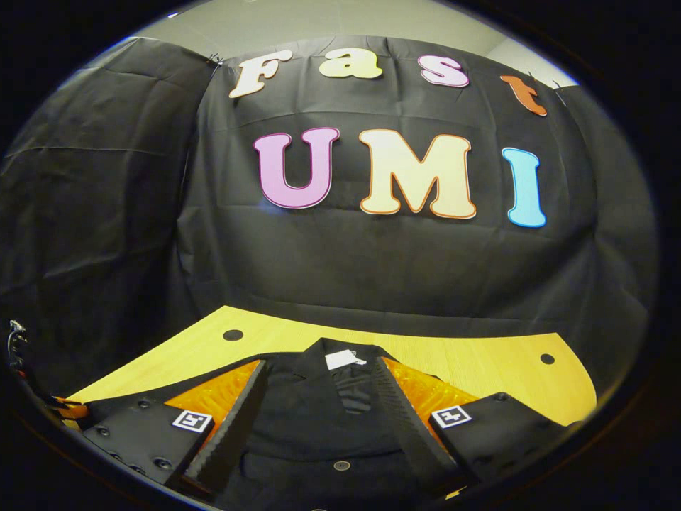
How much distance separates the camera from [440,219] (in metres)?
0.659

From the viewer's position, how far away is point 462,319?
70.5 cm

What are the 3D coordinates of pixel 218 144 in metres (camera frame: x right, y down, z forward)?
(-0.462, -0.518, 0.739)

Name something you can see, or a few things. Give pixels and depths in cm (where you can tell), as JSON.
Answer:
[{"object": "white label", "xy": [346, 359], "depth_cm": 46.0}, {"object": "button", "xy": [342, 465]}, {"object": "garment", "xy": [320, 419], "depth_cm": 28.3}]

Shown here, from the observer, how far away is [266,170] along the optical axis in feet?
2.405

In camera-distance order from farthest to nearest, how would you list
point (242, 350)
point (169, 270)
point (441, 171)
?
point (169, 270) > point (441, 171) > point (242, 350)

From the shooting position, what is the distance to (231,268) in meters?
0.833

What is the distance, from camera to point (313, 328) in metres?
0.597

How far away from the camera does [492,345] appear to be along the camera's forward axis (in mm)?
489

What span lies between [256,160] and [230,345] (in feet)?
2.235

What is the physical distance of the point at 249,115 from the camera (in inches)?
27.40

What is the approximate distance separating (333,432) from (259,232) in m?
0.716

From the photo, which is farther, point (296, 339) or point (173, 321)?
point (173, 321)

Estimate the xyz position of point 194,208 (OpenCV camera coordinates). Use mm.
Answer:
(-570, -231, 786)

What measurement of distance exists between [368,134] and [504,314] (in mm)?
827

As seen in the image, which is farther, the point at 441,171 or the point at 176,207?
the point at 176,207

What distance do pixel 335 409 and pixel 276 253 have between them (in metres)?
0.606

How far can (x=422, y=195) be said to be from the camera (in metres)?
0.659
